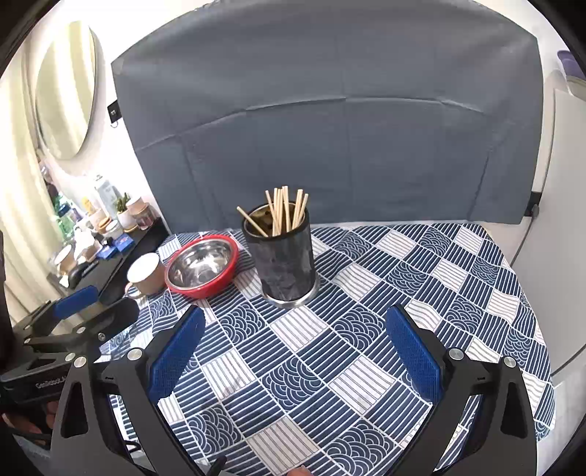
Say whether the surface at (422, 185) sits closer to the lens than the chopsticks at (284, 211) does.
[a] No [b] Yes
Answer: [a] No
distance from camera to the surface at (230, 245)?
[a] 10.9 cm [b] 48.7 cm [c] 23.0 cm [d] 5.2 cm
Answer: [b] 48.7 cm
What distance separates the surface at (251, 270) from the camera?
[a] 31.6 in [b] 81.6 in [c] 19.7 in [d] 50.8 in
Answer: [c] 19.7 in
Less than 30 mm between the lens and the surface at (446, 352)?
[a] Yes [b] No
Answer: [b] No
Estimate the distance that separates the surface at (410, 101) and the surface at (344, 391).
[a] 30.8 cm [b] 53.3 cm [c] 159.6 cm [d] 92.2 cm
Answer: [b] 53.3 cm
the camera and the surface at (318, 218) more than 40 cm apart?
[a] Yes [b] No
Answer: [a] Yes
